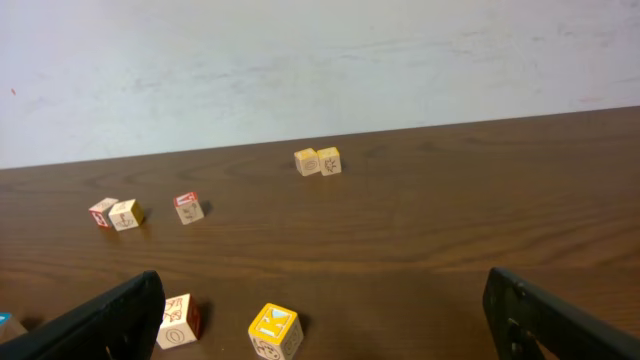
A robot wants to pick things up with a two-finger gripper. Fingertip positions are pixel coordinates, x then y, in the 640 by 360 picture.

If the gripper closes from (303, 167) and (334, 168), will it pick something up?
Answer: No

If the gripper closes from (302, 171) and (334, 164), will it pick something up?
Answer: No

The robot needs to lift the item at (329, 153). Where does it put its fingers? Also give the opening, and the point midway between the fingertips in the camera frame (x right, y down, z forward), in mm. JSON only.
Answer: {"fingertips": [[289, 172], [347, 165]], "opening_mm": 88, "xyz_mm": [2, -14, 491]}

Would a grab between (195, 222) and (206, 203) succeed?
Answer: Yes

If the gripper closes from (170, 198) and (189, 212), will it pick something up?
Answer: No

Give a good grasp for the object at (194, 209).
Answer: [[168, 228], [214, 202]]

